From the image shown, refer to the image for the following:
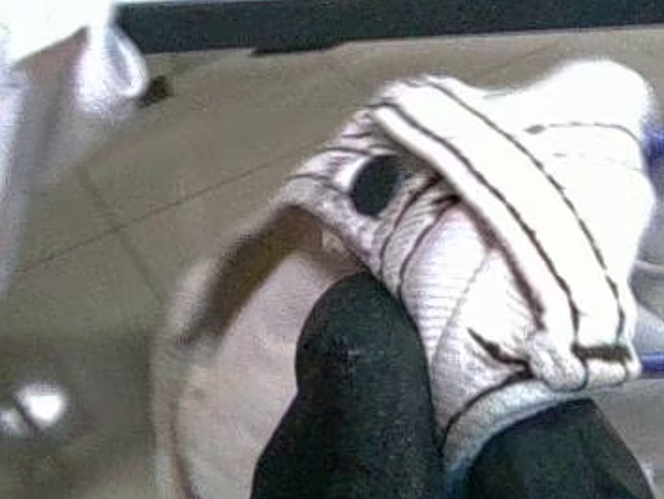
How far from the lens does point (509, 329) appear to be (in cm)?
6.7

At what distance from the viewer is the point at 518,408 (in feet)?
0.21

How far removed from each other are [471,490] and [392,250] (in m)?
0.03

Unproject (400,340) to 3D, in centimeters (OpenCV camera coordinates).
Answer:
(0.6, 0.8, 7.0)

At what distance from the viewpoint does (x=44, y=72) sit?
210 millimetres

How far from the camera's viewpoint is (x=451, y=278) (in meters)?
0.07

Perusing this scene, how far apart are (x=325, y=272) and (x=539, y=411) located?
0.04 m

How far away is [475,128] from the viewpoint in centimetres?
8.1

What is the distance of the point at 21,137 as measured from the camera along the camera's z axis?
0.22 meters

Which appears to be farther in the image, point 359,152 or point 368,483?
point 359,152

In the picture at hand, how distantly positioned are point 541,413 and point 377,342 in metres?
0.02

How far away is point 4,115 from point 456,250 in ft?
0.57

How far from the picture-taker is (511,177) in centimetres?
7.7

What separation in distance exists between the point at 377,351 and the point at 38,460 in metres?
1.07

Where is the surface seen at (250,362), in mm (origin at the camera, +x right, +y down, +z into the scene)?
(-12, 17, 114)

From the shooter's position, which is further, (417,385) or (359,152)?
(359,152)

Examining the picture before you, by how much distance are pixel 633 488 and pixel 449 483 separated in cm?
1.5

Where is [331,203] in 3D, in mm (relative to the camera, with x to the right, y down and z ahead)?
(0, -5, 88)

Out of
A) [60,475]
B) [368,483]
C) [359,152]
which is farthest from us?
[60,475]

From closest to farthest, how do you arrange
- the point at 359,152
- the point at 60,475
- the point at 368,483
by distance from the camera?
the point at 368,483, the point at 359,152, the point at 60,475

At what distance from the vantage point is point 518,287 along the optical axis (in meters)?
0.07

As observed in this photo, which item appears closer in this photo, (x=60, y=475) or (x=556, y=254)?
(x=556, y=254)

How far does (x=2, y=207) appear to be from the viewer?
22.6 cm
